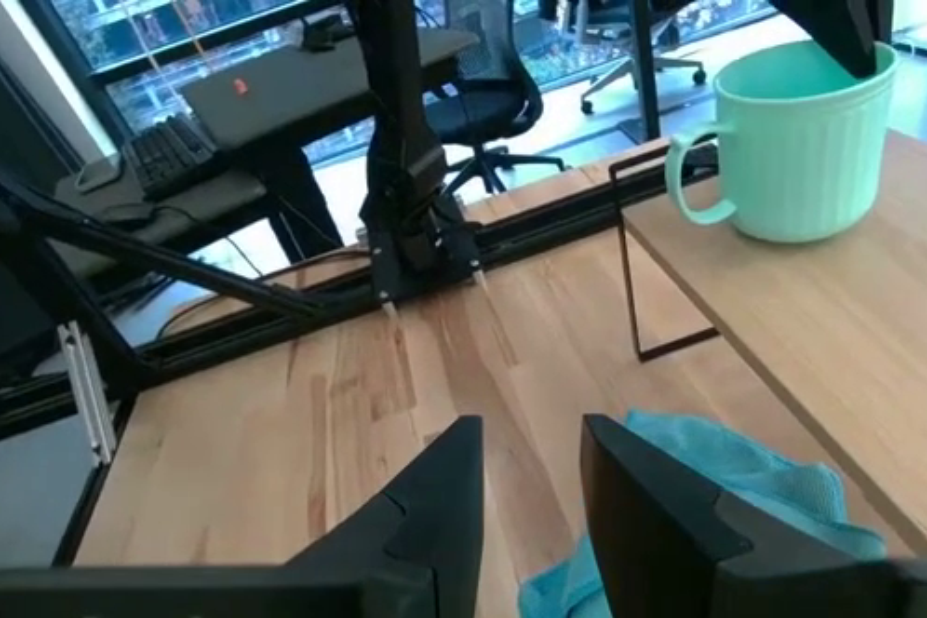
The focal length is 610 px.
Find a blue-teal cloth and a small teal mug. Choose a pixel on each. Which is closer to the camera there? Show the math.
Blue-teal cloth: pixel (795, 490), depth ≈ 36.7 cm
Small teal mug: pixel (799, 127), depth ≈ 29.6 cm
Compare the depths: 29.6 < 36.7
Answer: small teal mug
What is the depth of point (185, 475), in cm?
56.6
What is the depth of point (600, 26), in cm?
324.3
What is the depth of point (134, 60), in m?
3.306
